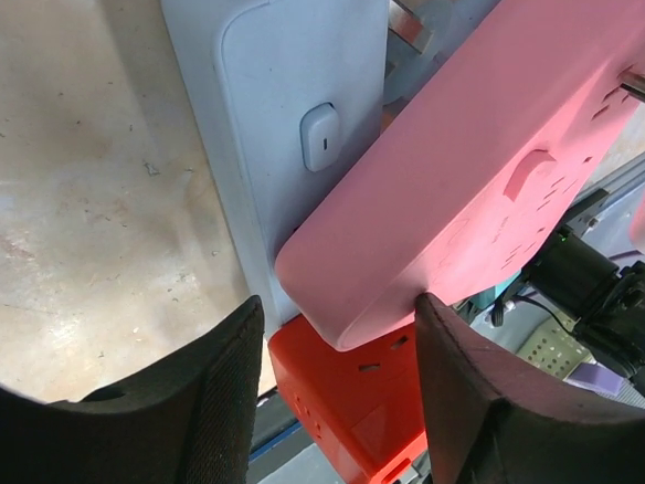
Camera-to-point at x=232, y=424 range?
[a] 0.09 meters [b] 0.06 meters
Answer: [a] 0.09 meters
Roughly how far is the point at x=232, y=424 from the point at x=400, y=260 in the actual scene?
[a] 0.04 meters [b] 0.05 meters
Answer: [b] 0.05 meters
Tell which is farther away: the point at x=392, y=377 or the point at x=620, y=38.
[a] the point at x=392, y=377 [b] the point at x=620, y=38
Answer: [a] the point at x=392, y=377
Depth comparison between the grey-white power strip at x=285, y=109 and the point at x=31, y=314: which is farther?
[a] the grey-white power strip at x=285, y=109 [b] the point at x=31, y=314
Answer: [b] the point at x=31, y=314
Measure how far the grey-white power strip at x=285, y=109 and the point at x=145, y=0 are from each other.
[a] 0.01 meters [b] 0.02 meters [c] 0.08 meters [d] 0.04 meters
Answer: [d] 0.04 meters
